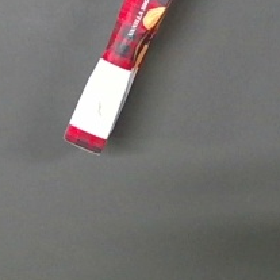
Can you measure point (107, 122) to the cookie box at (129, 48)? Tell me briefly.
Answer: Close to 0.078 meters.
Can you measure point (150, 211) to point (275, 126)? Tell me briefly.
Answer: Close to 0.181 meters.
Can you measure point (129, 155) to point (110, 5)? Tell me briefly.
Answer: Close to 0.176 meters.
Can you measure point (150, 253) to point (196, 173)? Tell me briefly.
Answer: Close to 0.117 meters.
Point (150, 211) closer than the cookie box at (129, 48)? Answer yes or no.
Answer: no
